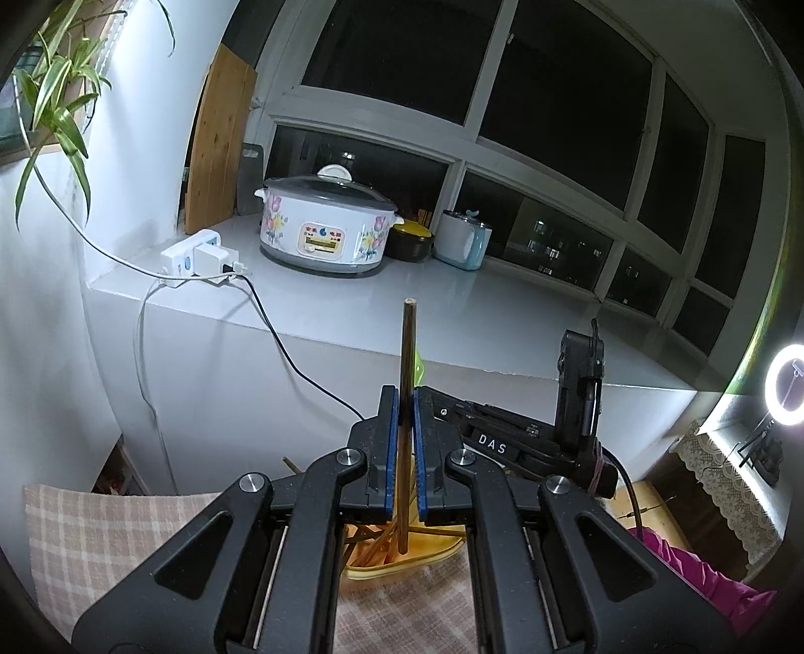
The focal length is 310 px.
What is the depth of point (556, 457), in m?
0.155
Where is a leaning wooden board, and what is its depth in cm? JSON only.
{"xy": [216, 145], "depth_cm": 54.7}
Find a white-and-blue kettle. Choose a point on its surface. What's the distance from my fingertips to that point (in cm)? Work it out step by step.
Where the fingertips would meet: pixel (401, 397), depth ≈ 13.1 cm
White-and-blue kettle: pixel (462, 238), depth ≈ 86.5 cm
Ahead = object depth - fingertip depth = 86.5 - 13.1 = 73.4 cm
Right of the fingertips ≈ 17.4 cm
Down from the fingertips ≈ -26.1 cm
Distance = sqrt(ahead^2 + right^2 + down^2) = sqrt(73.4^2 + 17.4^2 + (-26.1)^2) = 79.8 cm
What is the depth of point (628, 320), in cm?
112.8
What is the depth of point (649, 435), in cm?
62.2
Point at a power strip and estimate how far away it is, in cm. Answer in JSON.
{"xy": [189, 259], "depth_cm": 36.1}
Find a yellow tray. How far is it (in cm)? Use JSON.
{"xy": [402, 563], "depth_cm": 18.4}
